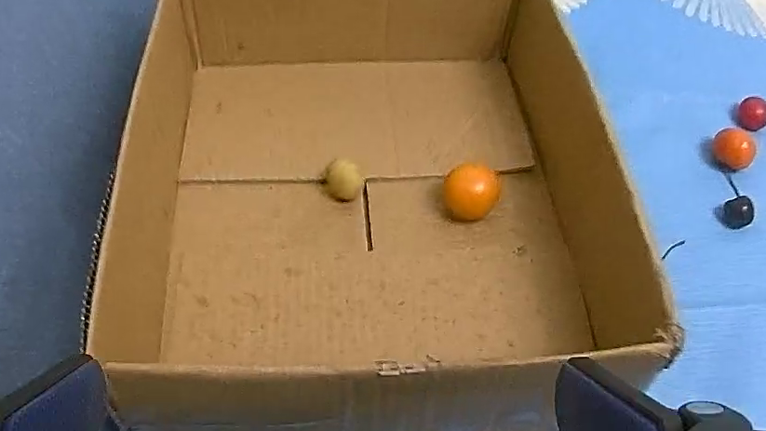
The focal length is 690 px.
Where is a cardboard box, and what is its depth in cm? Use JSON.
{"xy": [279, 331], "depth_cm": 42.3}
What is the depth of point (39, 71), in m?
0.423
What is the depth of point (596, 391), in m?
0.116
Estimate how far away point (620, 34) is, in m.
0.646
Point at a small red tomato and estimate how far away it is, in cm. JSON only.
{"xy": [755, 114], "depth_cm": 55.0}
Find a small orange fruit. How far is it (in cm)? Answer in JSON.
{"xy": [471, 189], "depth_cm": 46.0}
